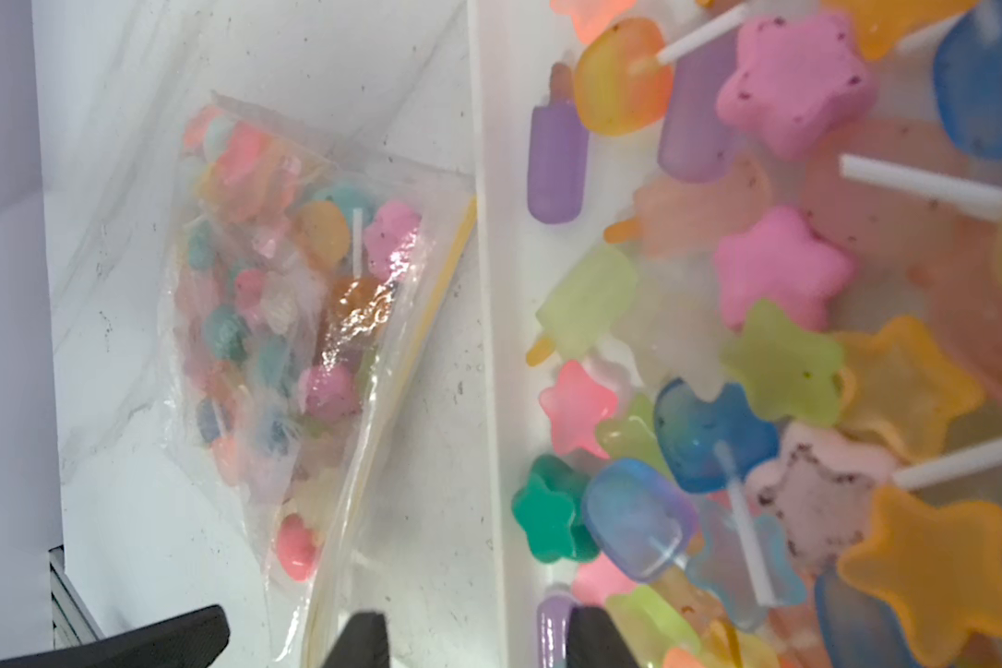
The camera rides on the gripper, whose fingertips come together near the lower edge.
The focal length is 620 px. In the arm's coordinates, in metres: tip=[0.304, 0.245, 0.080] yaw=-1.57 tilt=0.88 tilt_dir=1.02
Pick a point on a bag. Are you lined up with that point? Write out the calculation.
Bag: pixel (296, 324)
Where the gripper would land if lowered straight down: (638, 545)
Error right in the image ≈ -0.138 m
Error up in the image ≈ 0.032 m
Image right, in the arm's axes = (cos(yaw), sin(yaw)) = (cos(-1.57), sin(-1.57)) = (0.001, -1.000)
Image up, in the arm's axes = (-sin(yaw), cos(yaw)) = (1.000, 0.001)
Move = error right · image right + error up · image up = -0.138 · (0.001, -1.000) + 0.032 · (1.000, 0.001) = (0.032, 0.138) m
Target = tip + move = (0.304, 0.245) + (0.032, 0.138) = (0.336, 0.383) m
Length of the move = √(0.032² + 0.138²) = 0.142 m
Lined up (within 0.02 m)? 0.142 ≥ 0.02, so no
